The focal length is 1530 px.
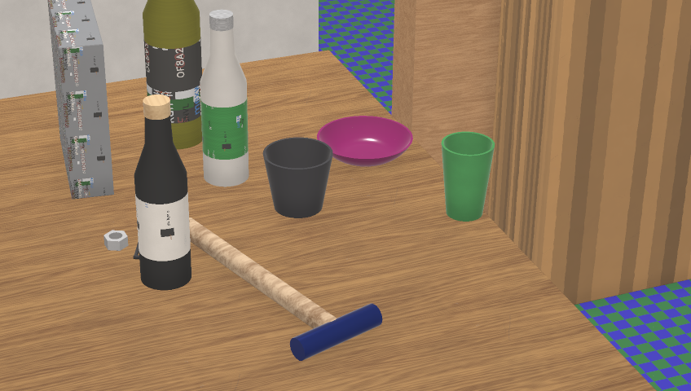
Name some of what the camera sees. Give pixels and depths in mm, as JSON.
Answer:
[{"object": "cup", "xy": [466, 173], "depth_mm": 1889}, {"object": "box", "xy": [81, 97], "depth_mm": 1905}]

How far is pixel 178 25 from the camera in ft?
6.593

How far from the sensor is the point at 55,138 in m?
2.123

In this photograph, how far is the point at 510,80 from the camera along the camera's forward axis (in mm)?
3125

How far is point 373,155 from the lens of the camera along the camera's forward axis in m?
2.076

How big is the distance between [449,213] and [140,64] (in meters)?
0.669

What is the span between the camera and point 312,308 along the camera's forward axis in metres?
1.705

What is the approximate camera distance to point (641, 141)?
3084mm

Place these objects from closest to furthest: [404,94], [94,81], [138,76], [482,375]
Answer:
[482,375], [94,81], [138,76], [404,94]

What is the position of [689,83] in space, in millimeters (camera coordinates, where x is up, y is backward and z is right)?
(225, -3061, 691)

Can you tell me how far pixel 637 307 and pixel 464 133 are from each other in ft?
4.620

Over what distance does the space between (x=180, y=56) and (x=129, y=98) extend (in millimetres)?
233

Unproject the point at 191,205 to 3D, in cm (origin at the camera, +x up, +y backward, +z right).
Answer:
(-1.3, -195.8, -19.8)

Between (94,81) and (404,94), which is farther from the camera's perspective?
(404,94)

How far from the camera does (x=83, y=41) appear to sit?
6.180ft

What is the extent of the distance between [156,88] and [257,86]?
253 mm

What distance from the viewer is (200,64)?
2.070m

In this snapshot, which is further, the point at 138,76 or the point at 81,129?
the point at 138,76
